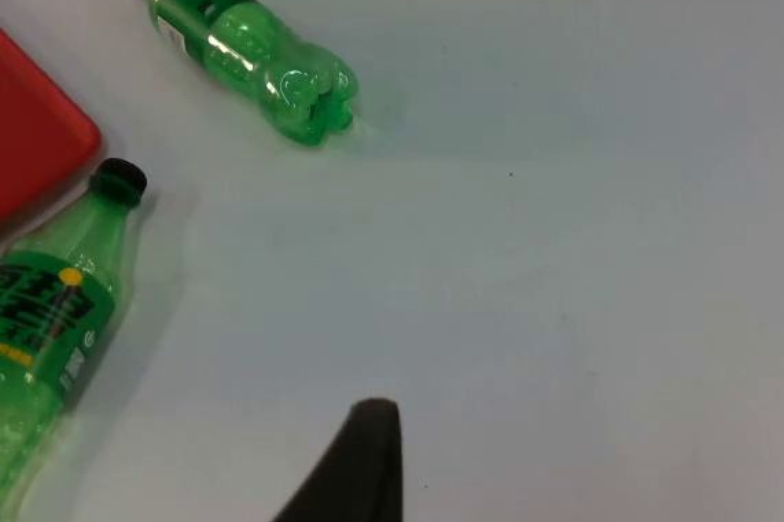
Query: Real dimensions only: which is smaller, the black cap at pixel (117, 180) or the green bottle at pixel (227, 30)?
Result: The black cap
Query: To bring the green bottle to the red tray at pixel (50, 139), should the robot move it toward the left or the right side of the image?
Result: Left
Query: If the robot picked up the green bottle, which way would it have to carry it in the image to reach the red tray at pixel (50, 139), down or up?
Result: Down
Query: The green bottle is the goal: which vertical direction on screen gets the black cap at pixel (117, 180) there?
Result: Up
